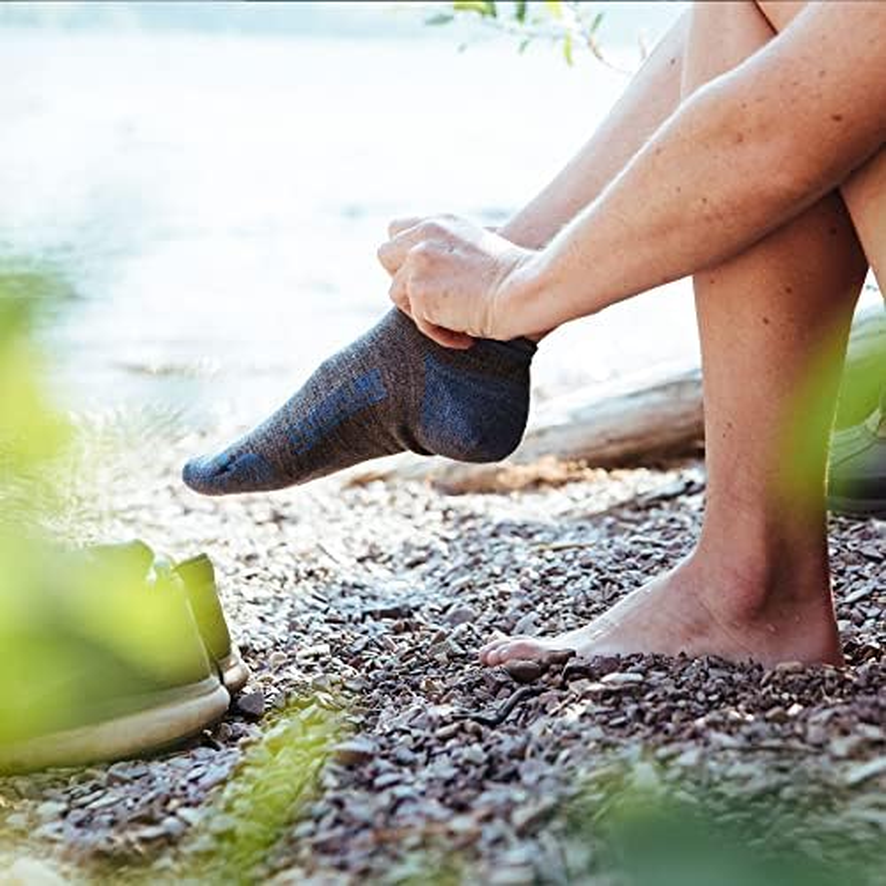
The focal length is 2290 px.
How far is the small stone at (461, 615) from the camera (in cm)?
162.3
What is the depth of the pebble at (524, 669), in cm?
134.8
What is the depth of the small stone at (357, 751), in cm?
116.5
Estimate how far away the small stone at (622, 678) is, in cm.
128.0
